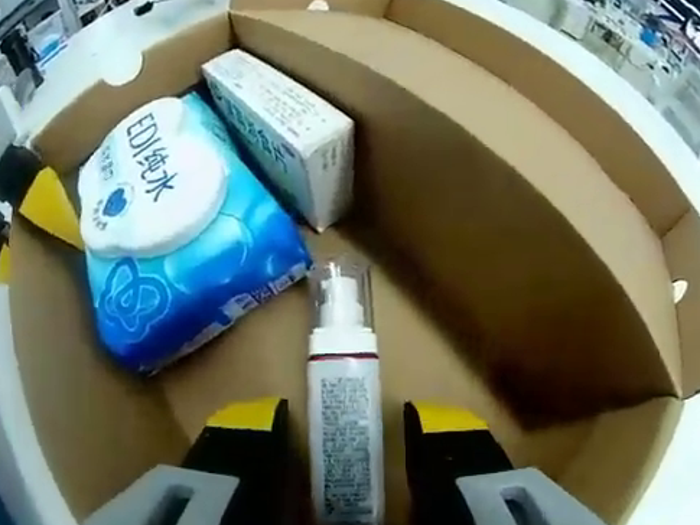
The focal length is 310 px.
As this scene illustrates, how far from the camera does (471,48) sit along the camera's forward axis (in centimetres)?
18.0

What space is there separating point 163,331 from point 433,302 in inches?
4.86

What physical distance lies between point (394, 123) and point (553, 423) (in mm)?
145

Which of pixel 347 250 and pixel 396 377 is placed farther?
pixel 347 250

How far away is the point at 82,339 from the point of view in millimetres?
86

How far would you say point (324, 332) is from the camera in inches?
4.60

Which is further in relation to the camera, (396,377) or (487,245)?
(396,377)

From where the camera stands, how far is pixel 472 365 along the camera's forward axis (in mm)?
136

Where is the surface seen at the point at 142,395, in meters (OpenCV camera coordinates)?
(-0.094, 0.061, 0.105)

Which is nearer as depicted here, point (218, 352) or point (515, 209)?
point (515, 209)

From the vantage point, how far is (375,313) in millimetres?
147

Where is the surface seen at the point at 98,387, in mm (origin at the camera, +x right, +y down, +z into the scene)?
(-96, 48, 80)

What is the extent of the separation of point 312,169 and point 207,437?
0.341ft

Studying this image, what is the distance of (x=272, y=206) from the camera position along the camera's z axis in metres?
0.11

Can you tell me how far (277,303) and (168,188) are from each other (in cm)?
7.6

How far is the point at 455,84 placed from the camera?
0.11 m

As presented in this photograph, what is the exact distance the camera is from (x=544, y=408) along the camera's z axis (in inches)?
4.30

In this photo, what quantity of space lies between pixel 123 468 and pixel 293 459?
0.259ft

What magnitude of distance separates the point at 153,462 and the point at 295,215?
0.456 feet

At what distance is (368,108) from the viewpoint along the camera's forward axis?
4.23 inches

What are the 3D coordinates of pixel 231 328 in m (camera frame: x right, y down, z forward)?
(-0.058, 0.033, 0.140)
